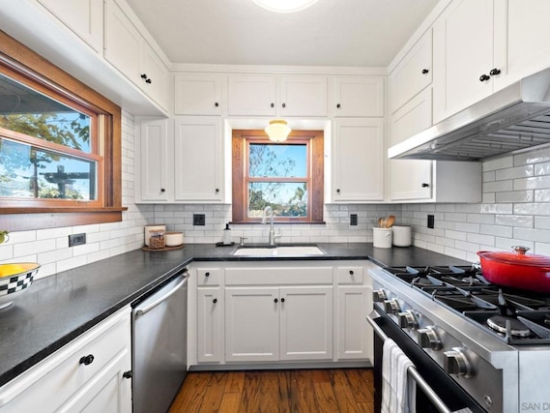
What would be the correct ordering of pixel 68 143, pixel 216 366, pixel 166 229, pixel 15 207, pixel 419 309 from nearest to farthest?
pixel 419 309 < pixel 15 207 < pixel 68 143 < pixel 216 366 < pixel 166 229

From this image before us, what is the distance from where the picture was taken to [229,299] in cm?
193

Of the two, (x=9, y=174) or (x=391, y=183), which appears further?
(x=391, y=183)

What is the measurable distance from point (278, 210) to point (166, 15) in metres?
1.76

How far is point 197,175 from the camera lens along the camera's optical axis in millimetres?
2269

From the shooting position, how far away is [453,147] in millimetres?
1284

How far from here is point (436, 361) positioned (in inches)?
33.9

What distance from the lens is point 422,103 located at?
1.71 m

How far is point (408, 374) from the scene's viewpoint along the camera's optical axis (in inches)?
37.0

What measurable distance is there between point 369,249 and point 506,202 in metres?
0.99

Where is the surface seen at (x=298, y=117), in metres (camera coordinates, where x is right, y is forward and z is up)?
(0.21, 2.26, 0.77)

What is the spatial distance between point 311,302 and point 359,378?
2.12ft

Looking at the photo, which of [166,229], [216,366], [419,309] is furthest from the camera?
[166,229]

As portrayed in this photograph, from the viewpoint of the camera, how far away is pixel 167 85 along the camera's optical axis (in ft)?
7.21

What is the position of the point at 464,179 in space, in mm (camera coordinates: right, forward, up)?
(1194, 1588, 170)

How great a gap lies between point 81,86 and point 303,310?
6.80 feet

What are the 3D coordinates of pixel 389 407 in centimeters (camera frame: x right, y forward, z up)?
(48, 107, -85)

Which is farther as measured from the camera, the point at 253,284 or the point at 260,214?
the point at 260,214

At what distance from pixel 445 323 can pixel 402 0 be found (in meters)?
1.75

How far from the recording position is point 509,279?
101 centimetres

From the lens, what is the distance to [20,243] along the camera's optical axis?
1.30 m

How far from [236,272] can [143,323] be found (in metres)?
0.74

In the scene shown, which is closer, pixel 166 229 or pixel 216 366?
pixel 216 366
